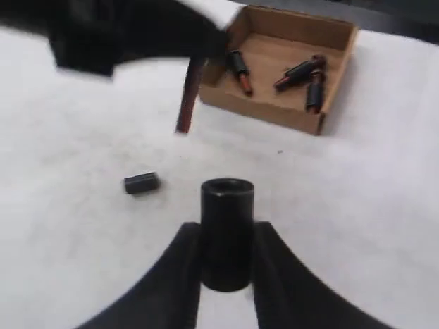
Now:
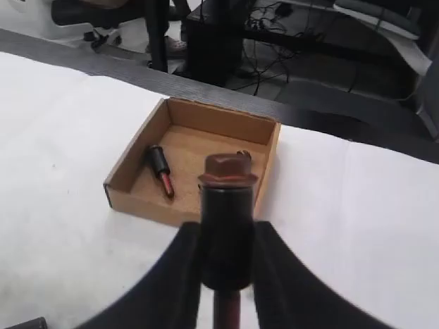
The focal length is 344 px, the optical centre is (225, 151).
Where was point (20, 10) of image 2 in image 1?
out of view
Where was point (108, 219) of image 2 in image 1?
[198, 109]
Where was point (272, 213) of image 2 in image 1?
[344, 112]
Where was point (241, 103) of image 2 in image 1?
[321, 9]
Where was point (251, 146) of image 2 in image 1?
[327, 51]
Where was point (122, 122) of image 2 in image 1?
hidden
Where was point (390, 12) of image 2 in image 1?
out of view
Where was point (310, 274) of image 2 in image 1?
on the gripper
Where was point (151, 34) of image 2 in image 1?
out of view
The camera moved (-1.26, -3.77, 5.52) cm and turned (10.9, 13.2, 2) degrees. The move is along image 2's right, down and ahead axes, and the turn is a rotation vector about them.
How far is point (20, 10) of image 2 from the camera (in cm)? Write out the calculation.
Match in image 1: out of view, so can't triangulate
Depth by eye ~ 141.3 cm
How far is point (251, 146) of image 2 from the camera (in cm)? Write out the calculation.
Match in image 1: (327, 51)
Lens distortion: small
With the camera's turn undone = (327, 51) rotated by (-10.9, -13.2, -2) degrees = (241, 120)
Parallax in y = 120 - 146 = -26 px
Pixels from centre = 120 - 151 = -31 px
Depth = (focal length * move down - pixels from centre * move ahead) / parallax = (344 * (-3.77) - (-31) * 5.52) / (-26) = (-1296.88 - (-171.12)) / (-26) = -1125.76 / (-26) = 43.3 cm
